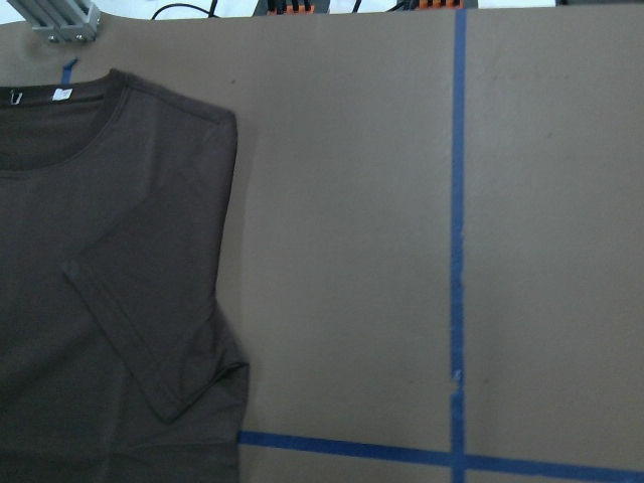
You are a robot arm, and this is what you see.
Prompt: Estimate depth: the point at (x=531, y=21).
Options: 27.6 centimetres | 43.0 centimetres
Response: 43.0 centimetres

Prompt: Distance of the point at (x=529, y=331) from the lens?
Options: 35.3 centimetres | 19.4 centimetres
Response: 35.3 centimetres

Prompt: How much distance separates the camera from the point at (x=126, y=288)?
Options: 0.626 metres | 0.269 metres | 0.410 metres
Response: 0.410 metres

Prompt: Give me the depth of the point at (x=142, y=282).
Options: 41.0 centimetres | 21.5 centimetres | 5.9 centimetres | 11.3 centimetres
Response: 41.0 centimetres

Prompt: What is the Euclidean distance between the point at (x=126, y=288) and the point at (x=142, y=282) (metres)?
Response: 0.015 metres.

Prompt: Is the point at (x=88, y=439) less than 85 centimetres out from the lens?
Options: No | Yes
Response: Yes

